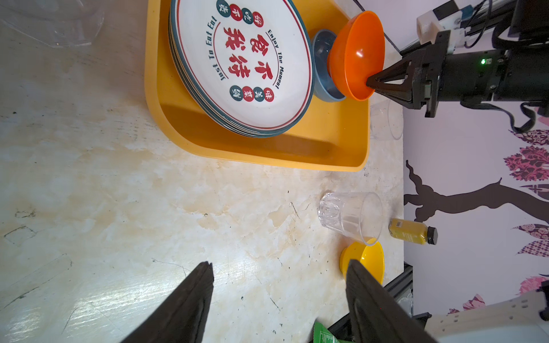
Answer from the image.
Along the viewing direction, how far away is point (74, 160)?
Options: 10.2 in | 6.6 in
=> 6.6 in
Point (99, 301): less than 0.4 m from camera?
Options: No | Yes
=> Yes
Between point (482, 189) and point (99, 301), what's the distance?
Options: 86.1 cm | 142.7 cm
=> 86.1 cm
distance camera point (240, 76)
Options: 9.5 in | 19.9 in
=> 9.5 in
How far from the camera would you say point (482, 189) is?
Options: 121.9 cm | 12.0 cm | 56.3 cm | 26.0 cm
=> 56.3 cm
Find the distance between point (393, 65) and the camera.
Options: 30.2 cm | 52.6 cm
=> 30.2 cm
